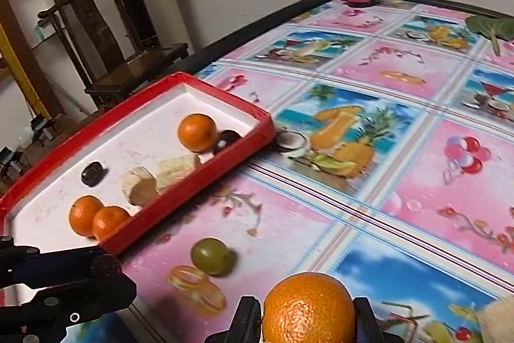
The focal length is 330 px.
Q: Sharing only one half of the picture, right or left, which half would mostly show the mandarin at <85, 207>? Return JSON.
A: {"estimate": "left"}
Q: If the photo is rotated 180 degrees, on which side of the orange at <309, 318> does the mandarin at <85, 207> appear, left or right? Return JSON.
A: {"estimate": "right"}
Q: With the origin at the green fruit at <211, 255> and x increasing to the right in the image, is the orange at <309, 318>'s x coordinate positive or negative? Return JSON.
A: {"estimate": "positive"}
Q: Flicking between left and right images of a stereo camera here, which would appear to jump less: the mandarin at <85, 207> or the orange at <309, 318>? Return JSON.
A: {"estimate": "the mandarin"}
